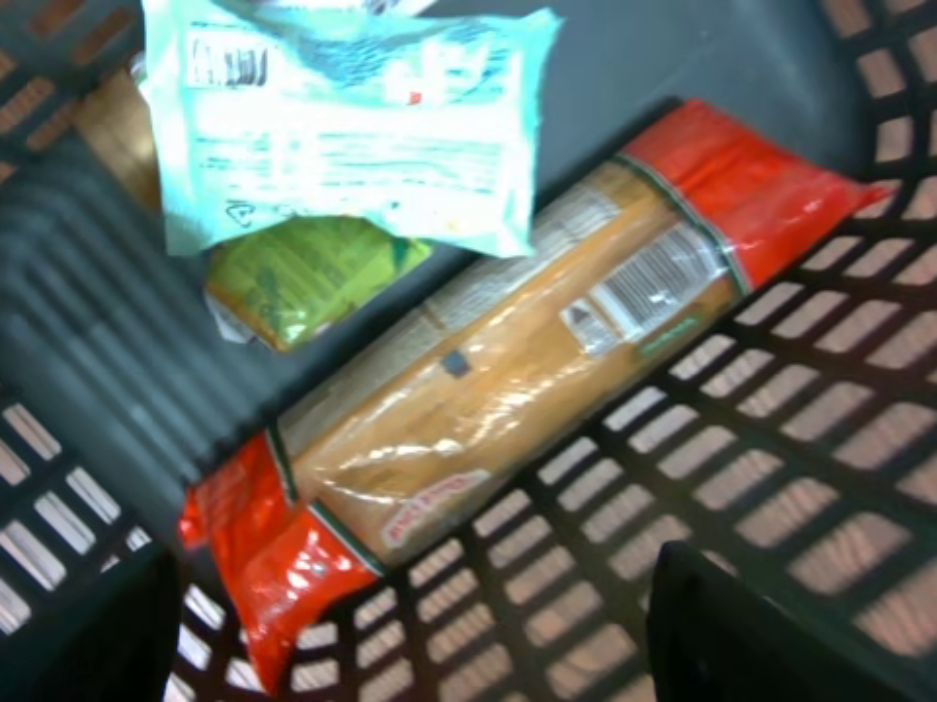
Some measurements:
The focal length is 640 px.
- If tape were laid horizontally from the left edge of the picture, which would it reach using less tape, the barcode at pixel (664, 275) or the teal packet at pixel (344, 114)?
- the teal packet
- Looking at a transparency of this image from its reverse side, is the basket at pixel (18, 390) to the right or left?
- right
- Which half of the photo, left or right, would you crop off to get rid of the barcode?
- right
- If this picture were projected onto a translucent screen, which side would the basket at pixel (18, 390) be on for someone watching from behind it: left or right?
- right
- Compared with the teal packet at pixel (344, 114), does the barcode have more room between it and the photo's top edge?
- yes
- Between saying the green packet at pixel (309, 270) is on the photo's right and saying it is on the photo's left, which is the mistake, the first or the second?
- the first
